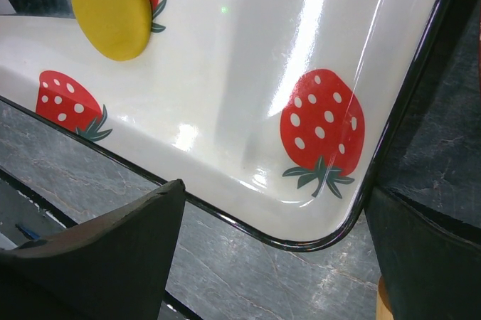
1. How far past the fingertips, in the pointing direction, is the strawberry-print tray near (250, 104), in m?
0.038 m.
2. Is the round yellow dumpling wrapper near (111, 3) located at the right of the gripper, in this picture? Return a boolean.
False
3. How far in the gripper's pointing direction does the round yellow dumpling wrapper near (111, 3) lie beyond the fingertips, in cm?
8.6 cm.
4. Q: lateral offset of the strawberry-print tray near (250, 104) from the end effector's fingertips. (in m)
Left by 0.013 m.
